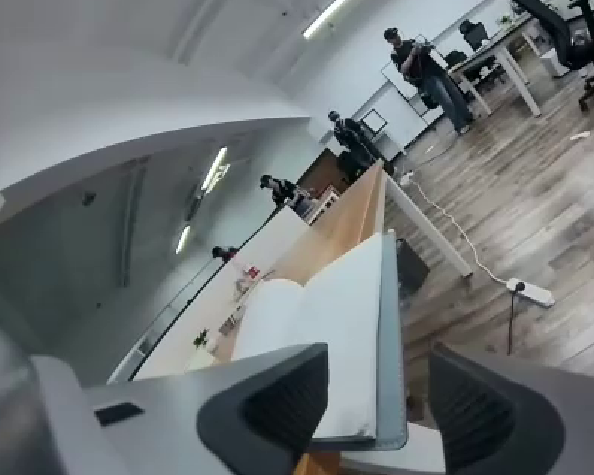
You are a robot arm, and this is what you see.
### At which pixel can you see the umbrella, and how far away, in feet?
No umbrella in this image

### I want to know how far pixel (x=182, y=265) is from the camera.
18.4 feet

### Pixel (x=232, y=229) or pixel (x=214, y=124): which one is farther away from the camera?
Pixel (x=232, y=229)

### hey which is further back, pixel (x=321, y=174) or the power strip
Pixel (x=321, y=174)

